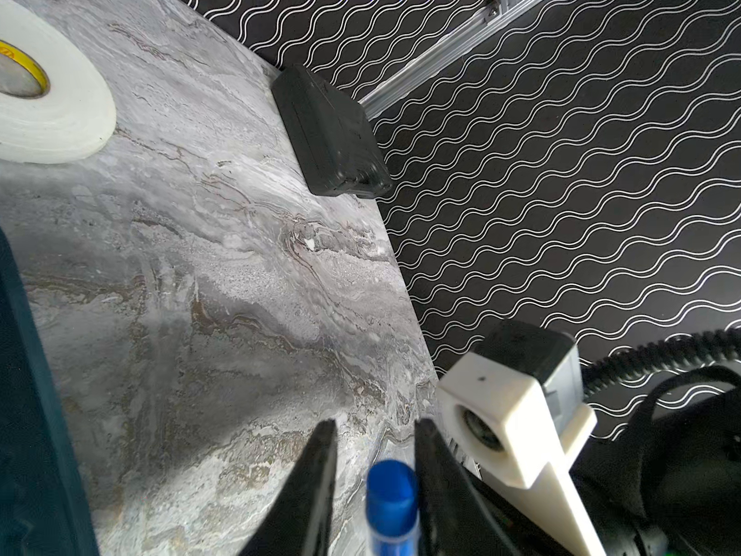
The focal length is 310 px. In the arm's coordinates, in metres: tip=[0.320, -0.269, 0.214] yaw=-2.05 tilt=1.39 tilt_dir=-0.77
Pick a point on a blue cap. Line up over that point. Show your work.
Blue cap: at (392, 495)
Spot straight below the gripper: (76, 504)
Offset right in the image ≈ -0.008 m, ignoring height (the point only appears right of the landing spot because of the viewpoint)
Offset up in the image ≈ -0.015 m, ignoring height (the point only appears above the landing spot because of the viewpoint)
Image right, in the arm's axes = (cos(yaw), sin(yaw)) = (cos(-2.05), sin(-2.05)) = (-0.461, -0.887)
Image up, in the arm's axes = (-sin(yaw), cos(yaw)) = (0.887, -0.461)
Move = offset right × image right + offset up × image up = -0.008 × (-0.461, -0.887) + (-0.015) × (0.887, -0.461) = (-0.010, 0.014) m
Target = tip + move = (0.320, -0.269) + (-0.010, 0.014) = (0.310, -0.255) m
Length of the move = √((-0.010)² + 0.014²) = 0.017 m
Lined up before the move (within 0.02 m)? 0.017 < 0.02, so yes
